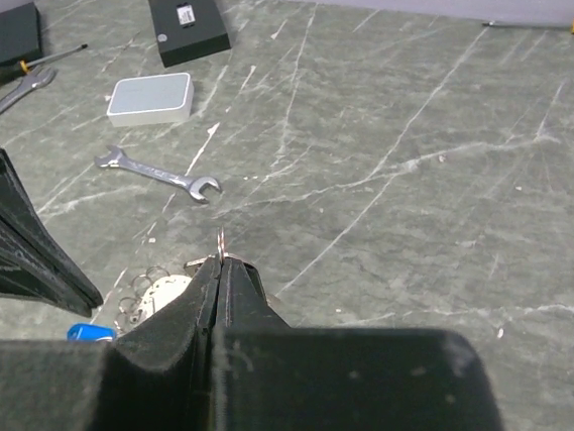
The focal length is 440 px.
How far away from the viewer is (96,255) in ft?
1.453

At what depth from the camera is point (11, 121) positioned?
0.579m

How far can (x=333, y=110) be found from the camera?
0.533 meters

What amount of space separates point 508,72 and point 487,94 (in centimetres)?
4.7

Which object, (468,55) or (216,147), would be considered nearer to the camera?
(216,147)

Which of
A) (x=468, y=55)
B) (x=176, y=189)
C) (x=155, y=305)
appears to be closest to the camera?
(x=155, y=305)

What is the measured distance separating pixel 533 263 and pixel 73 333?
0.421m

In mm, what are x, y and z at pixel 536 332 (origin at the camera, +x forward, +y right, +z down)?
(371, 198, 94)

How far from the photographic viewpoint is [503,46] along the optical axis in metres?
0.569

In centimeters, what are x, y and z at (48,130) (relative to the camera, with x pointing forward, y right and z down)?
(56.1, -32.3, -11.5)

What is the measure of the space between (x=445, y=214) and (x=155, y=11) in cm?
52.1

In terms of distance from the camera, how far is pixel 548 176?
17.92 inches

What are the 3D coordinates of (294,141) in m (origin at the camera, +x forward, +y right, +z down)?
(0.510, 0.007, -0.085)

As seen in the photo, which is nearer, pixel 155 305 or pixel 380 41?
pixel 155 305

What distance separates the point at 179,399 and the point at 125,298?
0.396 m

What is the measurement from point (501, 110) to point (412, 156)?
121 mm

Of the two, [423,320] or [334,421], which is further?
[423,320]

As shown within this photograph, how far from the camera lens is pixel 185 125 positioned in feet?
1.776

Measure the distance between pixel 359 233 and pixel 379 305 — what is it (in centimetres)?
7.4

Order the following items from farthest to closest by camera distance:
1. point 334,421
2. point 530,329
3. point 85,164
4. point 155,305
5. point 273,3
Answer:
point 273,3 → point 85,164 → point 155,305 → point 530,329 → point 334,421

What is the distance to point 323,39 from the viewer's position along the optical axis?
2.008 feet

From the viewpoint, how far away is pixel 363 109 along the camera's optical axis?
530mm

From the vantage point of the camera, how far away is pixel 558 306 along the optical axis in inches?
15.06
